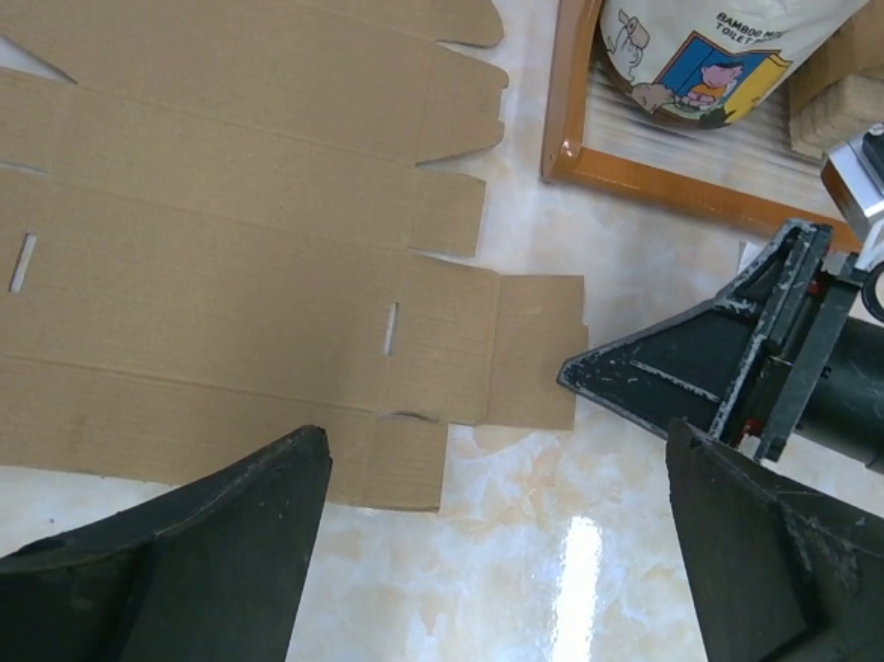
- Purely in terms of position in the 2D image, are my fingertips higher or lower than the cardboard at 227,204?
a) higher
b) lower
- b) lower
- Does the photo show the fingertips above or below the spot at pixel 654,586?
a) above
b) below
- a) above
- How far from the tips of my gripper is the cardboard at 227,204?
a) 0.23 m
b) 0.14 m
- a) 0.23 m
